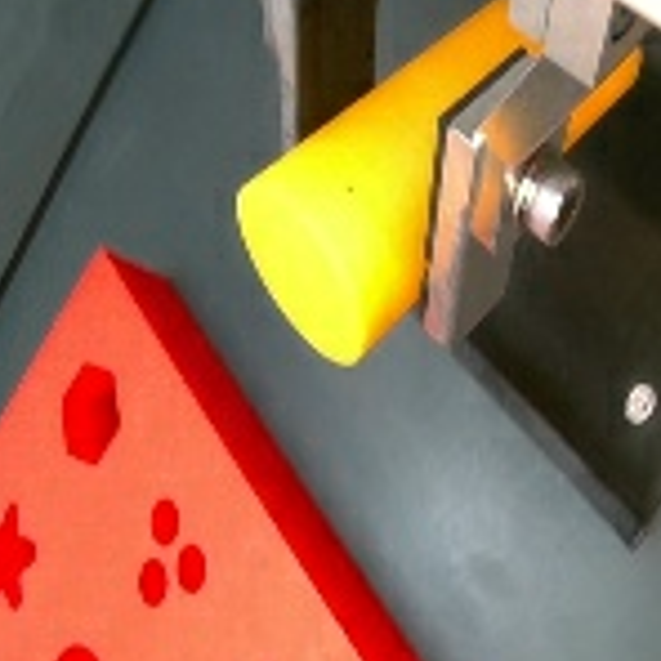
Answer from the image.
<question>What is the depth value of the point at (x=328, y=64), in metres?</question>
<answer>0.150 metres.</answer>
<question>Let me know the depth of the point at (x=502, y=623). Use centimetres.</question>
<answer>28.3 centimetres.</answer>
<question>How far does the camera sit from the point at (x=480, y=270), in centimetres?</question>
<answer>Its depth is about 13.2 centimetres.</answer>
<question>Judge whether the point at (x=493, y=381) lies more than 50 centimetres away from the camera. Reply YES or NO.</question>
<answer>NO</answer>
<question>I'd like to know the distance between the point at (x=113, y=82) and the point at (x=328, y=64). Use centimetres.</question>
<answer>Roughly 29.2 centimetres in a straight line.</answer>
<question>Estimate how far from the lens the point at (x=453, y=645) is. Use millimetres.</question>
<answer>Looks like 290 millimetres.</answer>
